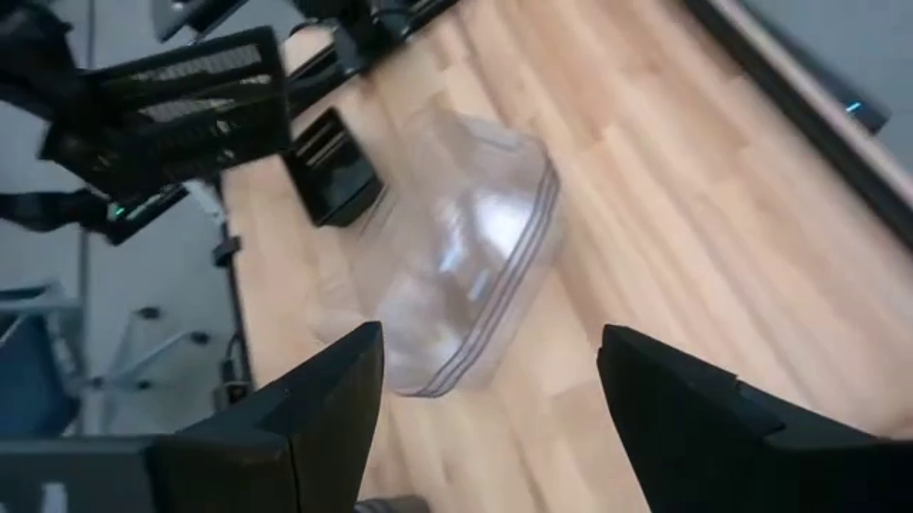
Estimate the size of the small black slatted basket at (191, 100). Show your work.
True span ≈ 17.8 cm
Edge pixels: (42, 153), (286, 89)
Apparent span = √((286 − 42)² + (153 − 89)²) = 252 px
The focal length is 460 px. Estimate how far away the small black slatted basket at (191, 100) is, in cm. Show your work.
Distance = focal length × true span / apparent span = 460 × 17.8 / 252 = 32.5 cm
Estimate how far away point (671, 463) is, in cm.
7.8
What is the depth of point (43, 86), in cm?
29.9
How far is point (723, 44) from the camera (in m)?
0.529
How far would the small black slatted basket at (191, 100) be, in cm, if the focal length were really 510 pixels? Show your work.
Distance = focal length × true span / apparent span = 510 × 17.8 / 252 = 36.0 cm
